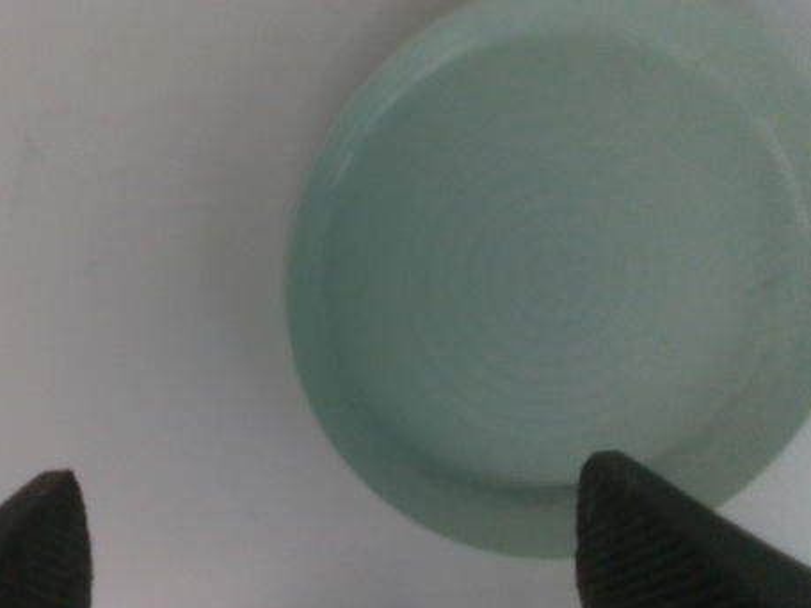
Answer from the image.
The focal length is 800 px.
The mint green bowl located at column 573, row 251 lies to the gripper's right.
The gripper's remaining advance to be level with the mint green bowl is 16 cm.
